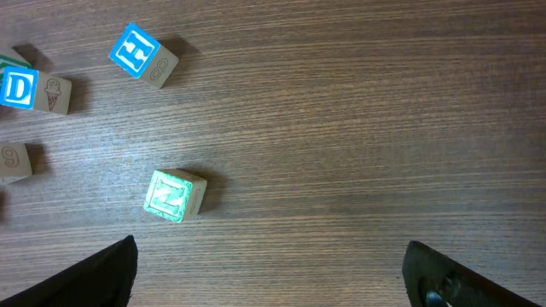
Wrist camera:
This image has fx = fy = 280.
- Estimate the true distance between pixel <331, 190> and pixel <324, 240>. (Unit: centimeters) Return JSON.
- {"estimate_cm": 4}
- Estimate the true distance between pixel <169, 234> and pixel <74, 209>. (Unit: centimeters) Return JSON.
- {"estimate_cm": 9}
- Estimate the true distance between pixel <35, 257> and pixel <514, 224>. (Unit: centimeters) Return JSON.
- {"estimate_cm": 37}
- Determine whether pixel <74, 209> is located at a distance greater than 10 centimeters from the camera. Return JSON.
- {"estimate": true}
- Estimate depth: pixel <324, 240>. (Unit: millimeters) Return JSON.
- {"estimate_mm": 204}
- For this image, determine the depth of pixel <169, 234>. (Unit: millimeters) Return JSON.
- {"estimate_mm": 219}
